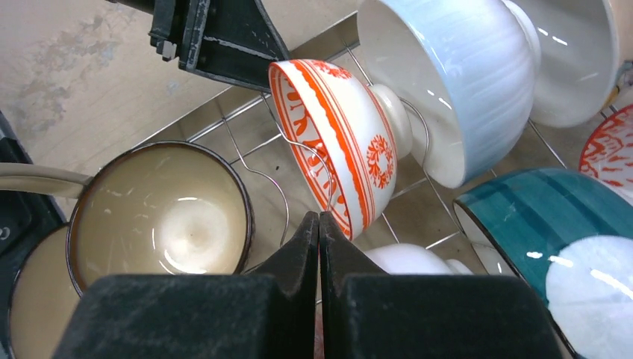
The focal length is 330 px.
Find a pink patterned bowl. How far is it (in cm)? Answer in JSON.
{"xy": [333, 116], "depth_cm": 15.1}
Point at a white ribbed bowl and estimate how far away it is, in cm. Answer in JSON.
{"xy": [449, 51], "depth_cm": 14.2}
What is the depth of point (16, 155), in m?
0.377
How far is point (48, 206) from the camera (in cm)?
34.9
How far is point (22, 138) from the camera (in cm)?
38.4
